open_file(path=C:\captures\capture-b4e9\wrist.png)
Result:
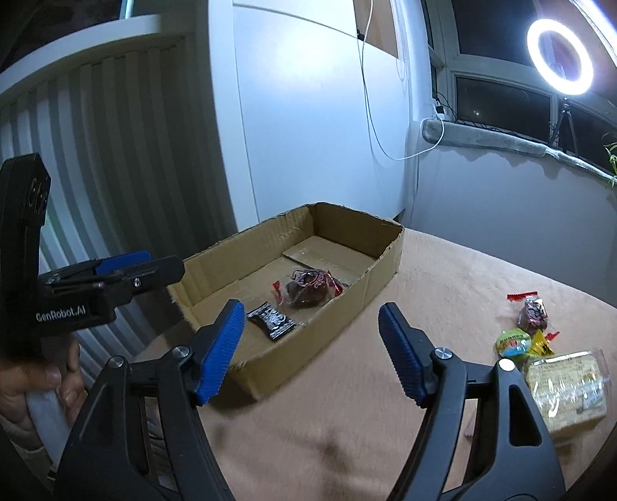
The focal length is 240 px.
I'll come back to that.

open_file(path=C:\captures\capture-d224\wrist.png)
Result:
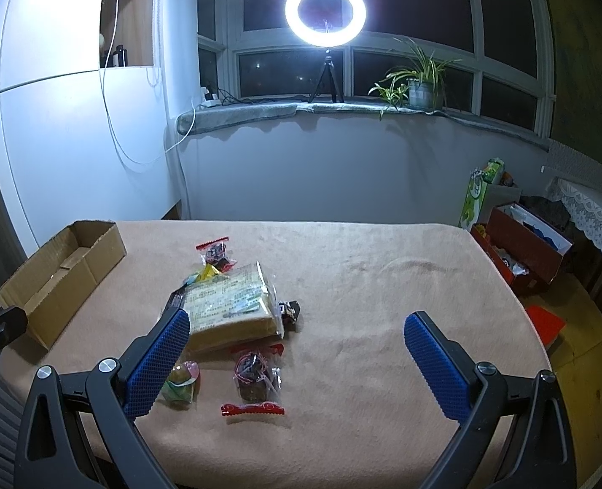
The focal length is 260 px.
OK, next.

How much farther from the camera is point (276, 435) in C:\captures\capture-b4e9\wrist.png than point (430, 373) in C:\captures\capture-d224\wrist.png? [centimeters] 6.5
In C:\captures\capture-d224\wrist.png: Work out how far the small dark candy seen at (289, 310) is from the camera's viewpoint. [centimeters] 29.2
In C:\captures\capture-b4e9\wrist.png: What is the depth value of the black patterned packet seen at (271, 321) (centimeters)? 23.9
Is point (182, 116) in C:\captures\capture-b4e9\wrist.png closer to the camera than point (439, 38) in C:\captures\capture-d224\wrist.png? Yes
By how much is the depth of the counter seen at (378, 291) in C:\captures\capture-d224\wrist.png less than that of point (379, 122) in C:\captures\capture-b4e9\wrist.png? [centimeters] 17.8
